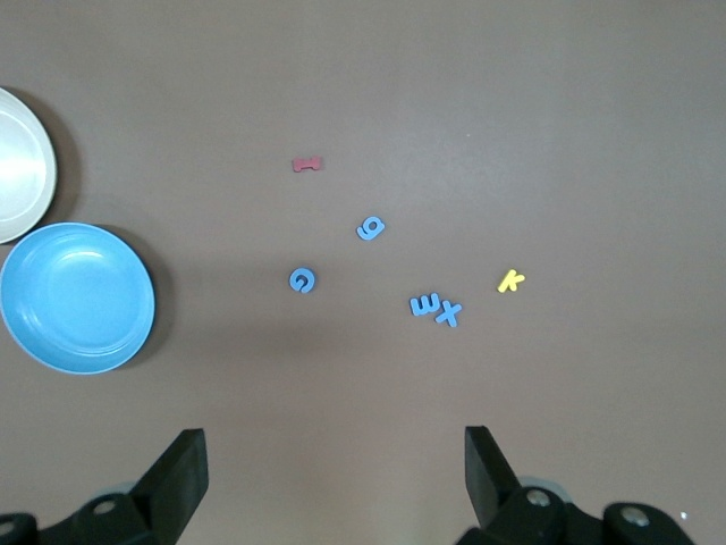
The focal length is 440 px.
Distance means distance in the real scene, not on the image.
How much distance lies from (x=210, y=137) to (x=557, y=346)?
0.532m

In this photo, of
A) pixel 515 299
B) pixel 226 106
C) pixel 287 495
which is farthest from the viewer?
pixel 287 495

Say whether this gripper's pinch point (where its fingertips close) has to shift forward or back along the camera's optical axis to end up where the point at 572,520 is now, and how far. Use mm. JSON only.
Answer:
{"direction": "back", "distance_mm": 63}

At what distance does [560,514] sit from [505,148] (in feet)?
1.703

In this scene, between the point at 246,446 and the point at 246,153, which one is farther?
the point at 246,446

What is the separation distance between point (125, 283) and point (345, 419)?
34.6cm

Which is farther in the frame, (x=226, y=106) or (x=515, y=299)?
(x=515, y=299)

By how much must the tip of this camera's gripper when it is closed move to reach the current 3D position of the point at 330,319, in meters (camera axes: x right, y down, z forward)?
(-0.036, 0.001, 0.425)

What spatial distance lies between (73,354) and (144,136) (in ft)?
0.989

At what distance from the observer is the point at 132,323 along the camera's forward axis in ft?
1.896

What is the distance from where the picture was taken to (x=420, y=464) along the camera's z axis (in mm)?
619

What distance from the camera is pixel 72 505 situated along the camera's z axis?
63.2 centimetres

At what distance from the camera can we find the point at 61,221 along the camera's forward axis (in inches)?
22.37

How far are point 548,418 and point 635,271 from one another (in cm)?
23.0

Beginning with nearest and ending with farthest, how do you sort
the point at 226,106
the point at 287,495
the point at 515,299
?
the point at 226,106, the point at 515,299, the point at 287,495

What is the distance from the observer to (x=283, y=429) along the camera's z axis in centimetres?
61.2

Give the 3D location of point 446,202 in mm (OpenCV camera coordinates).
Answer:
(104, -92, 564)

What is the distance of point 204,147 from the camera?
1.818 feet

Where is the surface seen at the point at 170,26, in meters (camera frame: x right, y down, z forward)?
(-0.238, -0.303, 0.532)

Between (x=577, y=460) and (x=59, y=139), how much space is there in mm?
818

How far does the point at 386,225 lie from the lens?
1.866 ft

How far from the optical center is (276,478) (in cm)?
62.3

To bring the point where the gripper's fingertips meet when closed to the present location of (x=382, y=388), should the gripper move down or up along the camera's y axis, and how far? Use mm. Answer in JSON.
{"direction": "down", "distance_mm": 97}

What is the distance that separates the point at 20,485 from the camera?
2.057ft

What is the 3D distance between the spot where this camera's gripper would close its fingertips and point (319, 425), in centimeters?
47.5

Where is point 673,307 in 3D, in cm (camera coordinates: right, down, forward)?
(41.3, 4.4, 58.4)

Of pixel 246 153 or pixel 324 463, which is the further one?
pixel 324 463
